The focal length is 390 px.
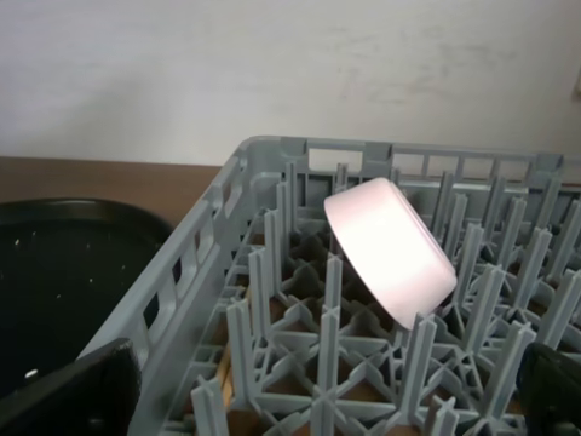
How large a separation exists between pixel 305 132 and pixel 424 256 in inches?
15.33

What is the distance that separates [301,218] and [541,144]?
400mm

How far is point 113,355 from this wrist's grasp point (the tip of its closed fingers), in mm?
47

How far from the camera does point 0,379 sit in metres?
0.295

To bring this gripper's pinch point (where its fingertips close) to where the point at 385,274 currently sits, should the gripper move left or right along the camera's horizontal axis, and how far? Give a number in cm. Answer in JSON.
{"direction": "right", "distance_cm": 5.4}

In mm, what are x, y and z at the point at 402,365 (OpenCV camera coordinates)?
(79, 104, 271)

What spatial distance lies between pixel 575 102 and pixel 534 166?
218mm

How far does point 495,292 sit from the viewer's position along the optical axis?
0.253 meters

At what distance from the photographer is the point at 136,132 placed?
631 millimetres

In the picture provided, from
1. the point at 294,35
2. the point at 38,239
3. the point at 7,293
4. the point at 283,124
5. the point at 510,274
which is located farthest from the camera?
the point at 283,124

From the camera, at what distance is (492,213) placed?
0.395m

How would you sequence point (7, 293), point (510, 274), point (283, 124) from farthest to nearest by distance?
point (283, 124) > point (7, 293) > point (510, 274)

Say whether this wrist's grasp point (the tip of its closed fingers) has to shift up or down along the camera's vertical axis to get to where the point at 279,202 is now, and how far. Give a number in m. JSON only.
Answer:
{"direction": "up", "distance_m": 0.049}

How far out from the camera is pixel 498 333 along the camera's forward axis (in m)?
0.298

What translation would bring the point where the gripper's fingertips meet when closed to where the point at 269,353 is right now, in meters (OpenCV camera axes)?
(-0.022, 0.061, 0.186)

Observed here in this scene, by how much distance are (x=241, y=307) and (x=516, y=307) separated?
0.233 meters

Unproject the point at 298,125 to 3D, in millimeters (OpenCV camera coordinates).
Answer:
(13, -141, 597)

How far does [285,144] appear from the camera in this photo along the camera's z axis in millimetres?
449

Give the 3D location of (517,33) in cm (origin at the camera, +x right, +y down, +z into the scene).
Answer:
(30.1, -24.5, 49.2)

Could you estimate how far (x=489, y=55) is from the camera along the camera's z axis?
1.675 ft

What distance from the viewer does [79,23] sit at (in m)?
0.560

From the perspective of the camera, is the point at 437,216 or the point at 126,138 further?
the point at 126,138

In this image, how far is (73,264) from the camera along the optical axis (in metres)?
0.411

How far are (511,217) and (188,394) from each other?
295 millimetres

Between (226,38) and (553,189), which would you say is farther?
(226,38)

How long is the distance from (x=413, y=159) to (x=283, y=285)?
0.226 metres

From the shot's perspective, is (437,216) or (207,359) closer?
(207,359)
